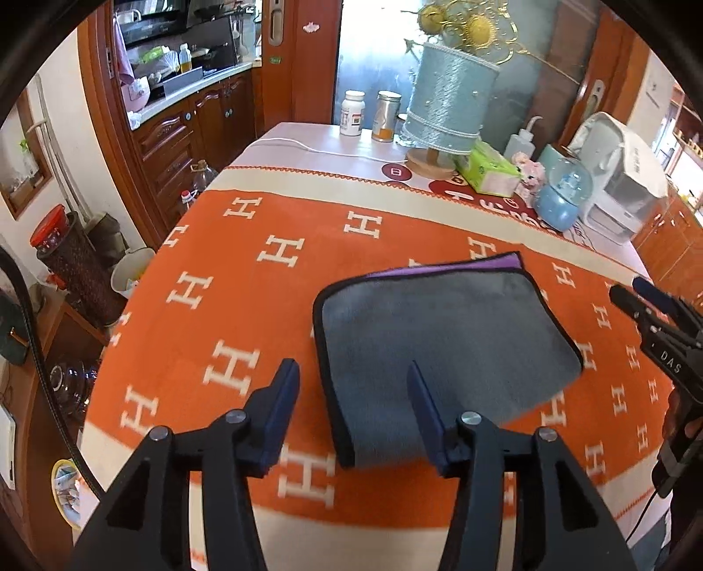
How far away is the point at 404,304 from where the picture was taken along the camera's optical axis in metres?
0.273

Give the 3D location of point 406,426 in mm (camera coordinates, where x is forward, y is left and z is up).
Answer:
(192, -44, -101)

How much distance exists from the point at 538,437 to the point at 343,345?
19.0 cm

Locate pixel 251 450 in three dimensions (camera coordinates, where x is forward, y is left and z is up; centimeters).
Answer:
(6.8, 2.9, -4.6)

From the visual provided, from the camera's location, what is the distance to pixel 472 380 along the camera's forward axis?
0.226 metres

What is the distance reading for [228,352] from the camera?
0.771 ft

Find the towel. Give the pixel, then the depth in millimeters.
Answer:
(444, 347), 247 millimeters

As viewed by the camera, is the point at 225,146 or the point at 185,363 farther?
the point at 225,146

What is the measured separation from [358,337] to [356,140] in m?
0.459

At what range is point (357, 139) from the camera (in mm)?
519

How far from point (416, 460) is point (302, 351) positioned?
0.144 meters

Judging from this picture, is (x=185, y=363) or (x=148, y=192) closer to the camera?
(x=185, y=363)

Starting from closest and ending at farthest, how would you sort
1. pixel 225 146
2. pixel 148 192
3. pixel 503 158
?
pixel 503 158 → pixel 148 192 → pixel 225 146

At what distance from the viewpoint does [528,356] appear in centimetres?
24.1

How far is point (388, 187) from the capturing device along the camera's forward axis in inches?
16.13

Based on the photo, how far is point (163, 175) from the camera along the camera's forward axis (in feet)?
3.199

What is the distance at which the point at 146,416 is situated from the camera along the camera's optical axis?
18.5 centimetres

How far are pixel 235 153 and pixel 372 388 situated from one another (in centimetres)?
198.9
